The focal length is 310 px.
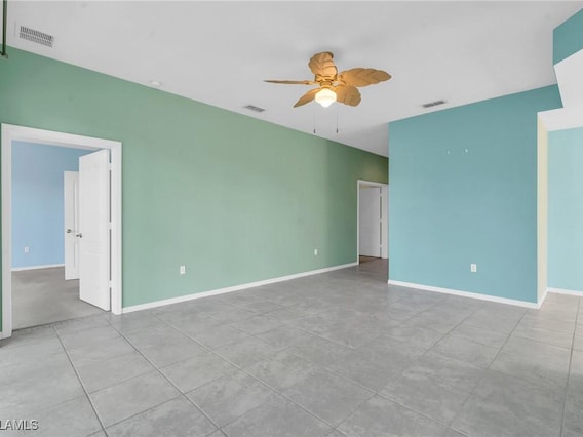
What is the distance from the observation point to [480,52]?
10.2ft

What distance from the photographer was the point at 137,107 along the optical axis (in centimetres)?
397

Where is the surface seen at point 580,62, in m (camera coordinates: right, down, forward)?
(2.47, -1.34, 2.63)

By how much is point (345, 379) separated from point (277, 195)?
383 cm

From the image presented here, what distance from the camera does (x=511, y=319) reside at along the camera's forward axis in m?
3.60

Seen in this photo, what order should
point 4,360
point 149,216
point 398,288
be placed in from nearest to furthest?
point 4,360 → point 149,216 → point 398,288

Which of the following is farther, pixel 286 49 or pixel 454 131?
pixel 454 131

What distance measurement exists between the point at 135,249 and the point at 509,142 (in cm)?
516

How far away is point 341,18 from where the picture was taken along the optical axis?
2600 mm

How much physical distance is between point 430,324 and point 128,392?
9.71 ft

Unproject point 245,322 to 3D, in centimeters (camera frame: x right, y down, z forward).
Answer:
(-52, 119, 356)

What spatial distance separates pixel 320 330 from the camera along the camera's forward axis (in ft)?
10.8

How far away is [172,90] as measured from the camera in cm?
417

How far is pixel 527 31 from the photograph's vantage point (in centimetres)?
273

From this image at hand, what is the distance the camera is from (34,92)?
3.25 meters

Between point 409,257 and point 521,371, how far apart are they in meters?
2.85

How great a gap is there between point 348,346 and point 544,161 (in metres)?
4.14

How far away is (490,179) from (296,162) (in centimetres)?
324

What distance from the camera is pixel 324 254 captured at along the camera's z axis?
6.71m

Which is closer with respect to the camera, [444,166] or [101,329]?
[101,329]

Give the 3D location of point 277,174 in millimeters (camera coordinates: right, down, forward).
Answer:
(-249, -799, 5715)

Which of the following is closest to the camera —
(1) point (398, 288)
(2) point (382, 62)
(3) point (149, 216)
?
(2) point (382, 62)

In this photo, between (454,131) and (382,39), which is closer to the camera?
(382,39)
